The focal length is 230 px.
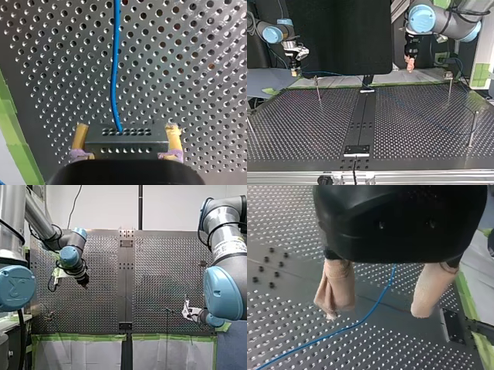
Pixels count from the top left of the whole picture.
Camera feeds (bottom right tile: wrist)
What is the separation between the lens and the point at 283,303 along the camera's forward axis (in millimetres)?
440

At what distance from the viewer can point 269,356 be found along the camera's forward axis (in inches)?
14.40

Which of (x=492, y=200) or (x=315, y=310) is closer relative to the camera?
(x=315, y=310)

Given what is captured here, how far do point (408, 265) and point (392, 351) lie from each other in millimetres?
308

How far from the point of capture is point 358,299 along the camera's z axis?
1.722 feet

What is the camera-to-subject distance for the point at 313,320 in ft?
1.45

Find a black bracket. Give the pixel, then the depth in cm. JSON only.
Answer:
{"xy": [454, 325], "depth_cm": 60.5}

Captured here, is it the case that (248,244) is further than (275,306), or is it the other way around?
(248,244)

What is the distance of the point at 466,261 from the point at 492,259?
0.21 m

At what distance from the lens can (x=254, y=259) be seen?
475mm

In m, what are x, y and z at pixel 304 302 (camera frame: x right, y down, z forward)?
(-0.128, 0.048, 0.459)

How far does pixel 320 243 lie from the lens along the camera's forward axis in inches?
23.46

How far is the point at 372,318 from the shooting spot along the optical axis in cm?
50.7

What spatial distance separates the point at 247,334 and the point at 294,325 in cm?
7.4

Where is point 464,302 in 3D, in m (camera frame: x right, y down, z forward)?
(0.282, 0.075, 0.706)

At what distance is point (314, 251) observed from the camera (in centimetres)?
56.6

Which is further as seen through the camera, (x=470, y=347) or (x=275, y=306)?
(x=470, y=347)

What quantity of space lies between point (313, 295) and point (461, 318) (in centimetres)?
41.0
